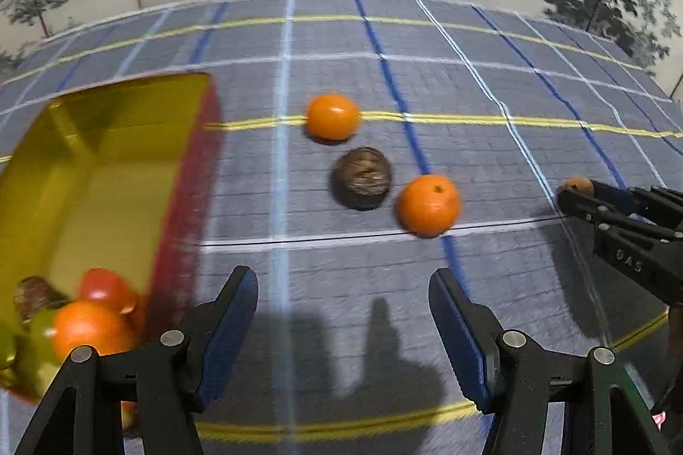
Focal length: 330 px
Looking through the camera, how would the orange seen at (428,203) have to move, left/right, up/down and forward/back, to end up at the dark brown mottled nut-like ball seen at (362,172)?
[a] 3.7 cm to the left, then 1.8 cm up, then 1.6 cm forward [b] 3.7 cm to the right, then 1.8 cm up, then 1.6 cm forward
[a] 3.7 cm to the left, then 1.8 cm up, then 1.6 cm forward
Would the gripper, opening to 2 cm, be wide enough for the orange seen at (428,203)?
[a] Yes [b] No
[b] No
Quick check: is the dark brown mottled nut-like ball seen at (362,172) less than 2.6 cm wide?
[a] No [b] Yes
[a] No
